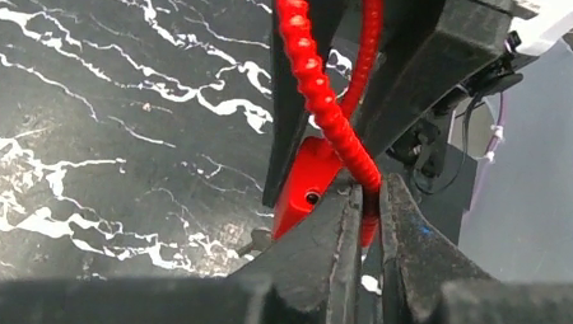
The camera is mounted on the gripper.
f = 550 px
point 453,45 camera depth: 14.8 centimeters
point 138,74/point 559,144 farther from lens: point 559,144
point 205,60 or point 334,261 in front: point 334,261
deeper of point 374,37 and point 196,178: point 196,178
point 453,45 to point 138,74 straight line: 35.8 centimeters
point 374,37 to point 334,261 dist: 9.4 centimeters
